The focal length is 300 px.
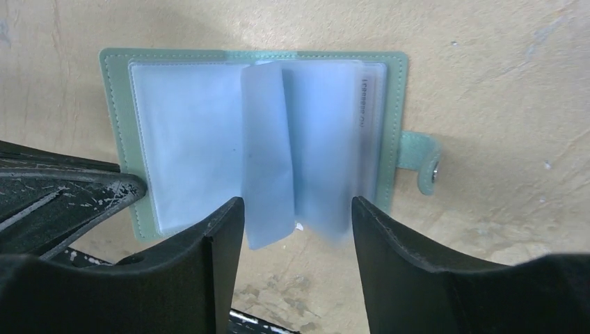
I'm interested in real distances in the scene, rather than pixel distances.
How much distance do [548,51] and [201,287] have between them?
176mm

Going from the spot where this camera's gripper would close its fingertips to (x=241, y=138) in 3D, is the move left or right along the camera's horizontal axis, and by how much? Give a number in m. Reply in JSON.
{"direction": "left", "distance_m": 0.031}

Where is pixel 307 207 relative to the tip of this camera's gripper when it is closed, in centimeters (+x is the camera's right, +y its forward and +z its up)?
(0.6, 3.6, -0.7)

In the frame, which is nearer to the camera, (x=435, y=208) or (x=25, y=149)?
(x=25, y=149)

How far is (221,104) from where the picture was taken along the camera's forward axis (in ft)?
0.53

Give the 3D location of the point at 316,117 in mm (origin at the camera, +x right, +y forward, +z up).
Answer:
(8, 165, 30)

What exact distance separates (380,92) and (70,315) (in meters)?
0.15

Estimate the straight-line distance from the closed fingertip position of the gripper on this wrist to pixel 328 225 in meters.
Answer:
0.04

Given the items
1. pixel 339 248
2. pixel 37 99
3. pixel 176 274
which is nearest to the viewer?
pixel 176 274

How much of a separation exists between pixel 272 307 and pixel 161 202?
13.1 cm

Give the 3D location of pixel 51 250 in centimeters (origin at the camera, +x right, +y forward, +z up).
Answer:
(-11.7, 14.0, -3.7)

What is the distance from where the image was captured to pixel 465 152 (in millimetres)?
162

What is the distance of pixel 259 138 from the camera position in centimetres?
16.2

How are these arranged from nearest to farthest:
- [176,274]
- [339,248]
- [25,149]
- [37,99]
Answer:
[176,274], [25,149], [339,248], [37,99]

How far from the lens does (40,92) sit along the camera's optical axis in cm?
22.4

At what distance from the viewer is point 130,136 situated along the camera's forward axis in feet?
0.47

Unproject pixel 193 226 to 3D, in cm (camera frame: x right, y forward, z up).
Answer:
(-3.7, 10.4, -1.9)

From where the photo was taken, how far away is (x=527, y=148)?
0.505 ft

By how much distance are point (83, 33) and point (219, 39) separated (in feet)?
0.33

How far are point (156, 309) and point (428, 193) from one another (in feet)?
0.51

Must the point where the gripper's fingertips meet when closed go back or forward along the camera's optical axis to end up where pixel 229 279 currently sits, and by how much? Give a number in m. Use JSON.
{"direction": "back", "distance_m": 0.033}

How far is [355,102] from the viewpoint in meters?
0.16

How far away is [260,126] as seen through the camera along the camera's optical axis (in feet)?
0.53

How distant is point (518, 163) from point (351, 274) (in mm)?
121

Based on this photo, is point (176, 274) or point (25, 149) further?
point (25, 149)

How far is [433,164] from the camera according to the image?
169 millimetres

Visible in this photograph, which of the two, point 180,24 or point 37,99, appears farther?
point 37,99
